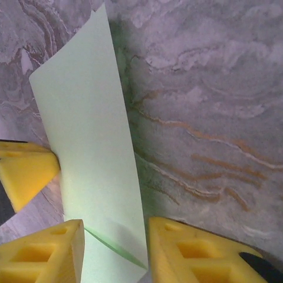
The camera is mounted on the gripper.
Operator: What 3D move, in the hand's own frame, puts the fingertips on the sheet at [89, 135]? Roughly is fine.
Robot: left: 13 mm, then up: 24 mm, then forward: 40 mm
